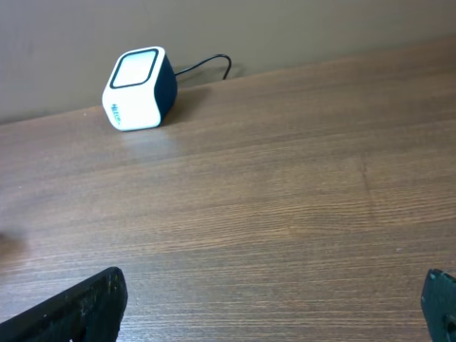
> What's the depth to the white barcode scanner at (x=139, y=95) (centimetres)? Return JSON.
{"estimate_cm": 45.2}
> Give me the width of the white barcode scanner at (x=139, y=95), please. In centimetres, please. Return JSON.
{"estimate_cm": 11.2}
